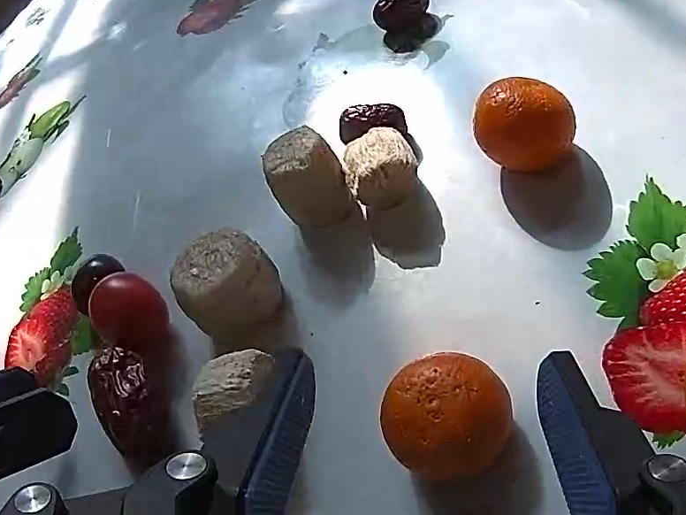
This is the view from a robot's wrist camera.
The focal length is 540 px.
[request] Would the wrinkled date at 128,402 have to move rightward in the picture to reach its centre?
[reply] Yes
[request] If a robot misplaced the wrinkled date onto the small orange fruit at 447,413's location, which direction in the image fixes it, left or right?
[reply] Left
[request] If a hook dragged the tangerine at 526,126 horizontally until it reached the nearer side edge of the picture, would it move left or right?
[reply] Right
